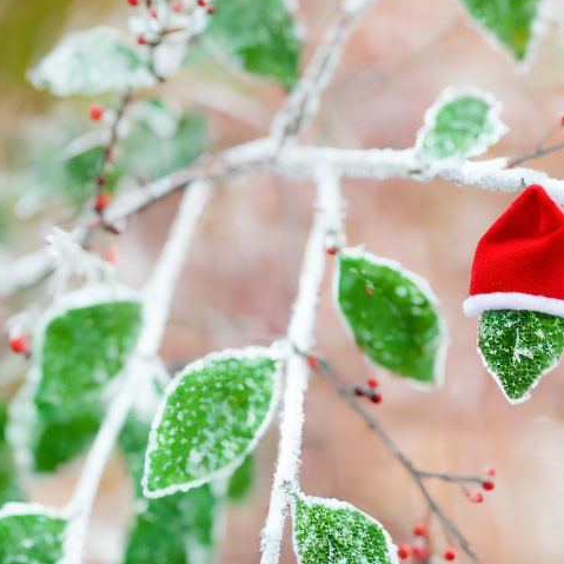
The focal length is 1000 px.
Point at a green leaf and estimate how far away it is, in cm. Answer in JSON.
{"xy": [79, 367], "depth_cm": 33.5}
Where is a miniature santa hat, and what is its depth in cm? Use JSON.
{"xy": [530, 263], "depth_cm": 25.3}
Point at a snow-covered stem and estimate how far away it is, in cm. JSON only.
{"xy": [127, 389], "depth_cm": 32.9}
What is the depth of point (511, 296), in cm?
25.0
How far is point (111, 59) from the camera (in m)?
0.335
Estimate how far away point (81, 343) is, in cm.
33.5
